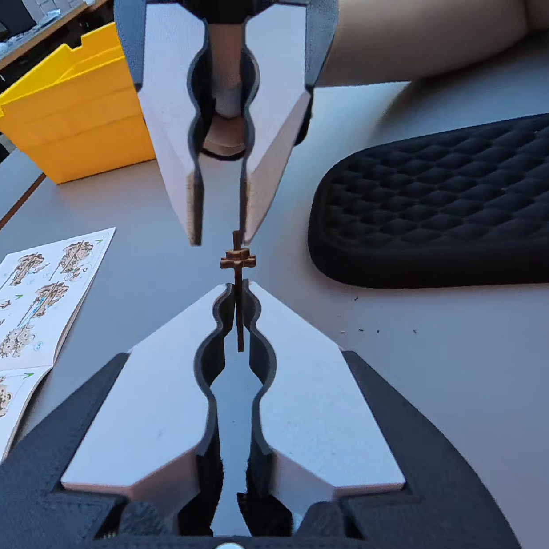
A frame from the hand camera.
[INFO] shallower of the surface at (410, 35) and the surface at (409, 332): surface at (409, 332)
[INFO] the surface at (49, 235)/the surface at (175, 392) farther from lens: surface at (49, 235)
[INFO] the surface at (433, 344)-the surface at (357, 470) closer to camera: surface at (357, 470)
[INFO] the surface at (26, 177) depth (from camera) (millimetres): 520
